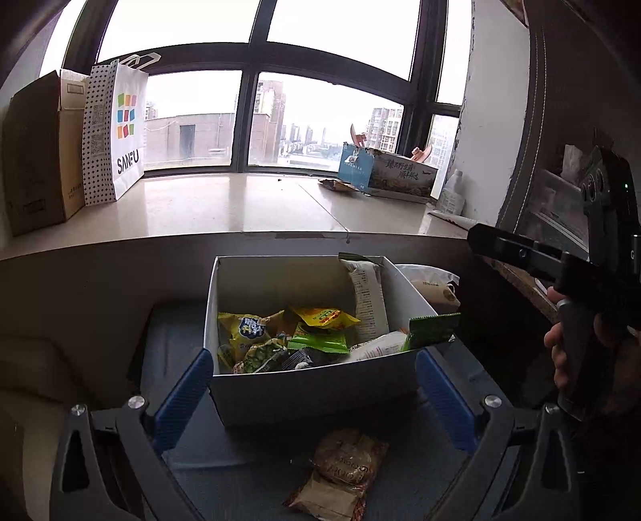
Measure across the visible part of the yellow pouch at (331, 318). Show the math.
Physical size ≈ 8.8 cm
Endpoints: (299, 316), (359, 320)
Size in pixels = √((359 − 299)² + (320 − 316)²) = 60 px
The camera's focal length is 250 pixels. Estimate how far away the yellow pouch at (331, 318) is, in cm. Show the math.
Depth = focal length × physical size ÷ size in pixels = 250 × 8.8 ÷ 60 = 36.7 cm
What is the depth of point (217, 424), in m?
0.249
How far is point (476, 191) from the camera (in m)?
0.694
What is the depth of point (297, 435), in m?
0.259
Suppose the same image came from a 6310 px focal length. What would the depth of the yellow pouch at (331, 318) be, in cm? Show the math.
Depth = focal length × physical size ÷ size in pixels = 6310 × 8.8 ÷ 60 = 925.5 cm
